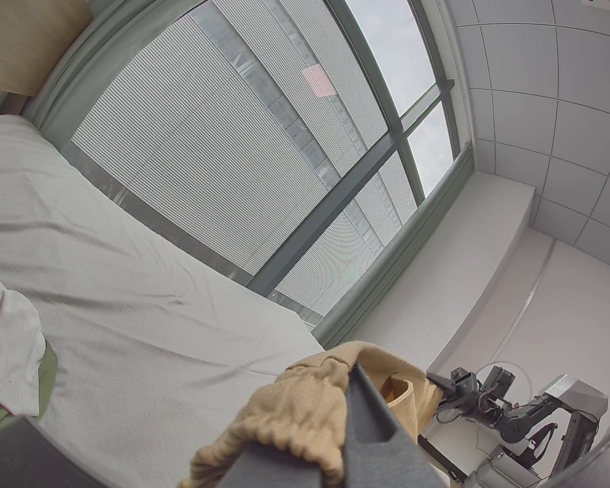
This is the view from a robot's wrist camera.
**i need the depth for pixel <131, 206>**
0.91 metres

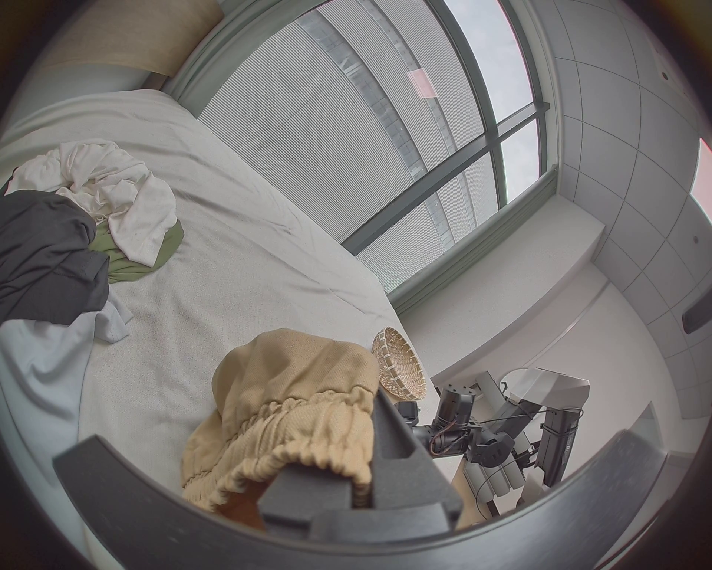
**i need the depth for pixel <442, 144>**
1.20 metres

